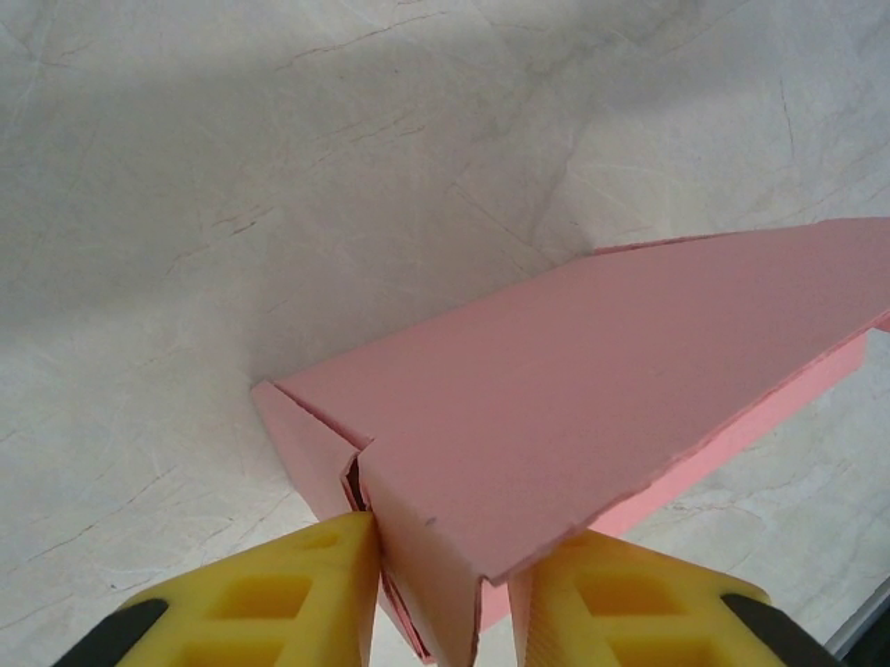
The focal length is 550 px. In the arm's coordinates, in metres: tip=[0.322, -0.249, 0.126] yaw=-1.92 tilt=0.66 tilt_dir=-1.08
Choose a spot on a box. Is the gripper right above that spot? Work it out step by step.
Box: pixel (584, 403)
Going straight down, the gripper lands at: (296, 443)
Gap right in the image: about 0.022 m
Gap up in the image: about 0.023 m
Image right, in the arm's axes = (cos(yaw), sin(yaw)) = (cos(-1.92), sin(-1.92)) = (-0.342, -0.940)
Image up, in the arm's axes = (-sin(yaw), cos(yaw)) = (0.940, -0.342)
Move = gap right * image right + gap up * image up = 0.022 * (-0.342, -0.940) + 0.023 * (0.940, -0.342) = (0.014, -0.029) m
Goal = tip + move = (0.322, -0.249) + (0.014, -0.029) = (0.336, -0.278) m
Distance to move = sqrt(0.014^2 + (-0.029)^2) = 0.032 m
Lined up (within 0.02 m)? 0.032 >= 0.02, so no
